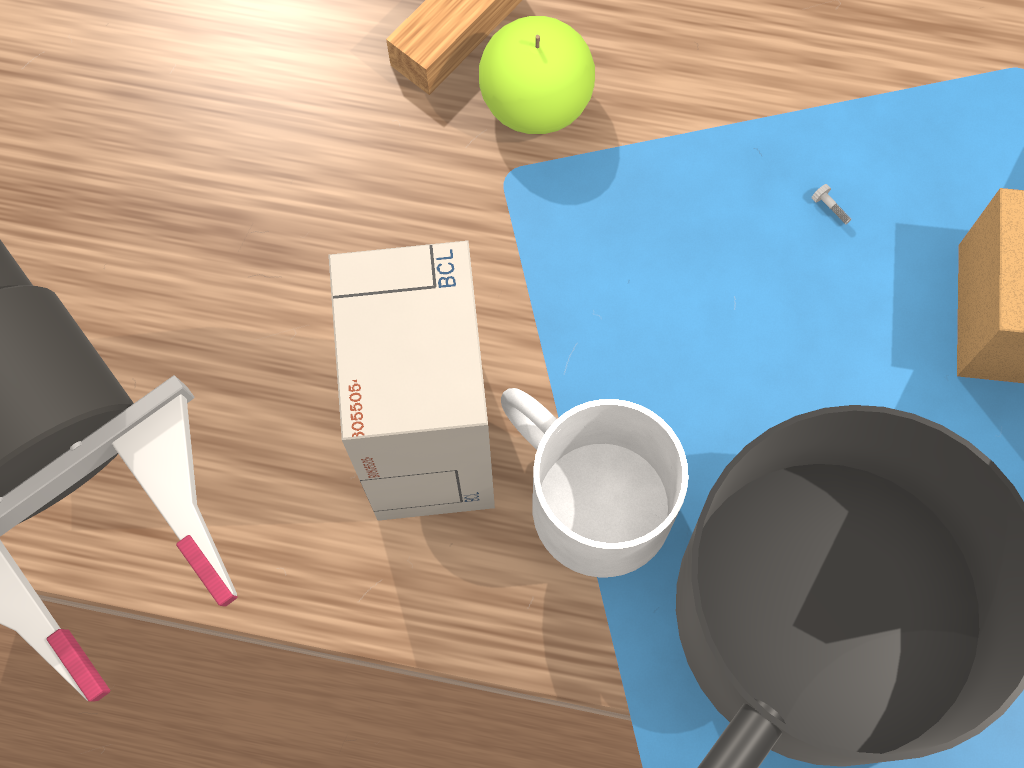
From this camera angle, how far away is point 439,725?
4.605 feet

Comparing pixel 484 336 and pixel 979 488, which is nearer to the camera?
pixel 979 488

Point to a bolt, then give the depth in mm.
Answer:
(830, 202), 816 mm

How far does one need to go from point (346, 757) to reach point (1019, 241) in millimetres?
909

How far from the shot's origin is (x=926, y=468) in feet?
2.384

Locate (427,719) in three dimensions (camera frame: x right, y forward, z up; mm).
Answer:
(-85, 1405, -339)

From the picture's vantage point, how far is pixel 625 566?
733 mm

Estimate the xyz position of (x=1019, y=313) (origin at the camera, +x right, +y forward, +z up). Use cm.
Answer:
(26.3, 72.1, 3.7)

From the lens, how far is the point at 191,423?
785 millimetres

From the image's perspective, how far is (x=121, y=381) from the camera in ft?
2.602

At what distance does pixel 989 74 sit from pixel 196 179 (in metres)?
0.487

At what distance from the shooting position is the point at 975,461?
26.89 inches

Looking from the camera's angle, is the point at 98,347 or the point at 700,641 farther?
the point at 98,347

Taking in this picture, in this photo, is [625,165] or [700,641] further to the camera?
[625,165]

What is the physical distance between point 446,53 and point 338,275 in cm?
24.6

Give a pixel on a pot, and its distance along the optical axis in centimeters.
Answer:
[855, 591], 74.8 centimeters

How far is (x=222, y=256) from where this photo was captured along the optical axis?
817mm

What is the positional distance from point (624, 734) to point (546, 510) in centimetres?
77.3

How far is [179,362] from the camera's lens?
2.613 feet
